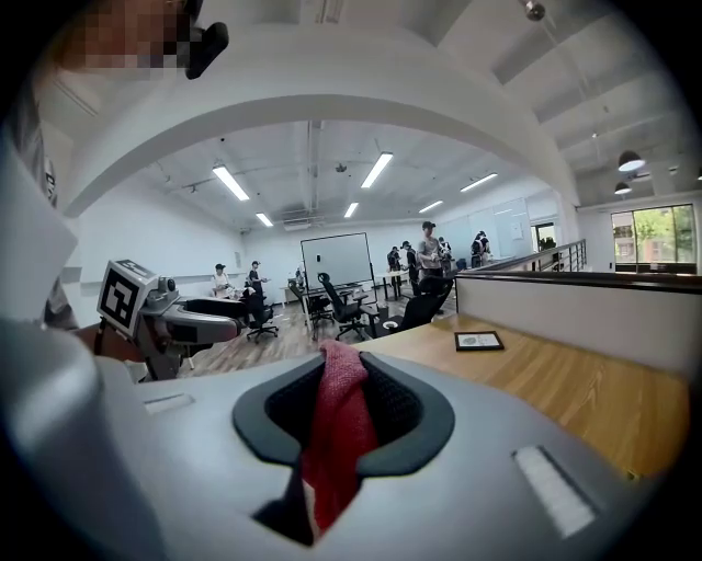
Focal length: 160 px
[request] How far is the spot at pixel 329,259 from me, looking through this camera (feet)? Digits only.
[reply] 10
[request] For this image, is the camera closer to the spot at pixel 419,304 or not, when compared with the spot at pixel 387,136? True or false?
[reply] True
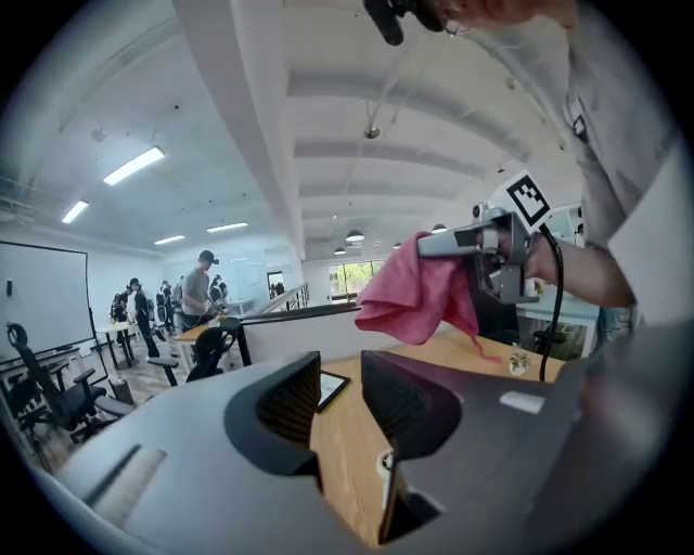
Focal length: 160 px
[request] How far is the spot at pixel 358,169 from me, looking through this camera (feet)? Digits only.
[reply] 13
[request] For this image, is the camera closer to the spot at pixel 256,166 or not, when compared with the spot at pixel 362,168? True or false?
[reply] True
